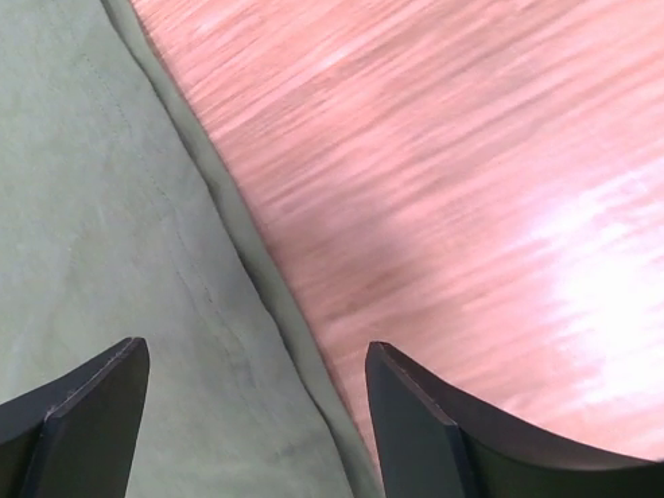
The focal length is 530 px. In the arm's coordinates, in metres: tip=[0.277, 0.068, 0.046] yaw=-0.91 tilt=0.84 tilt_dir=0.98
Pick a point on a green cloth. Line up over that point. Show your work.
Green cloth: at (38, 209)
Spot straight below the gripper: (289, 336)
Offset right in the picture ~ -0.102 m
Offset up in the picture ~ 0.045 m
Picture right, in the arm's axes = (cos(yaw), sin(yaw)) = (cos(-0.91), sin(-0.91)) = (0.614, -0.790)
Picture up, in the arm's axes = (-sin(yaw), cos(yaw)) = (0.790, 0.614)
Move = offset right * picture right + offset up * picture up = -0.102 * (0.614, -0.790) + 0.045 * (0.790, 0.614) = (-0.027, 0.108) m
Target = tip + move = (0.277, 0.068) + (-0.027, 0.108) = (0.250, 0.176) m
Distance to move = sqrt((-0.027)**2 + 0.108**2) = 0.111 m
Lined up before moving (within 0.02 m)? 0.111 >= 0.02, so no
